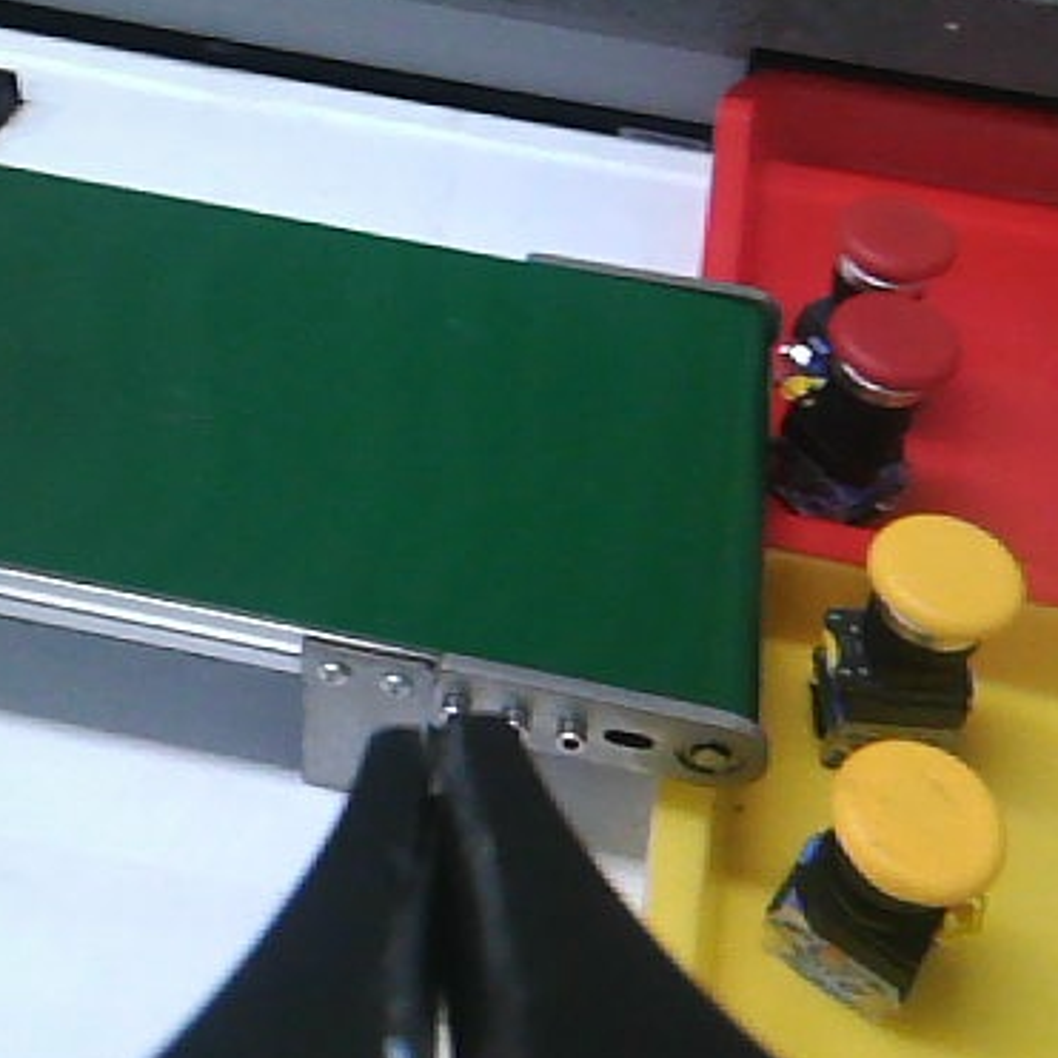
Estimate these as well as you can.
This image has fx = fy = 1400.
Query: Which way, right or left, should you tell someone standing in front of the camera and facing it to turn so the yellow button at (x=919, y=831) is straight ahead?
[a] left
[b] right
Result: a
Query: Would turning the camera left swing it away from or toward the yellow button at (x=919, y=831)?
[a] away from
[b] toward
Result: a
